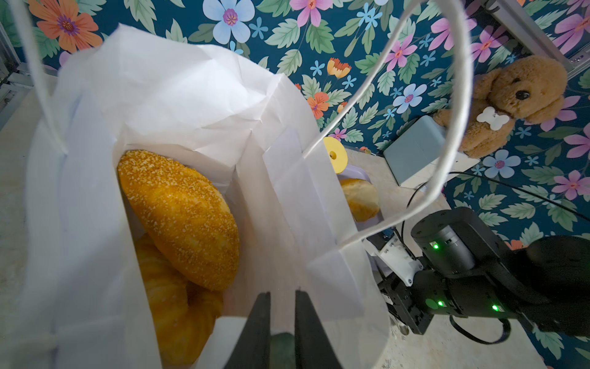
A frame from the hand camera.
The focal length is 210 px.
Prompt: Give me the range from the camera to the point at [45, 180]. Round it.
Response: 0.09 metres.

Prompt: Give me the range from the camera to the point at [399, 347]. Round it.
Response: 0.37 metres.

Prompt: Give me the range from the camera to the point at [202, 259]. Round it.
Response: 0.19 metres.

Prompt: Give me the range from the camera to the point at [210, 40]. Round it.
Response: 0.39 metres.

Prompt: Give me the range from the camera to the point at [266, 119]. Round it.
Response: 0.19 metres.

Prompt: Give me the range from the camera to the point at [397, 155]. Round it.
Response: 0.66 metres.

